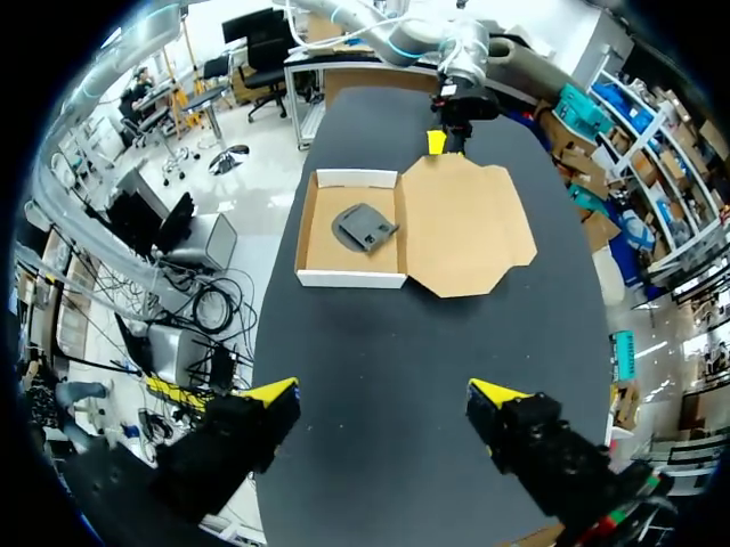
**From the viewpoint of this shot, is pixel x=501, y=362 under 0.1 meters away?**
No

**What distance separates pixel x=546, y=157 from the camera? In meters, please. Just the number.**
0.544

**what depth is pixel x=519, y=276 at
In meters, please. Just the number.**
0.373

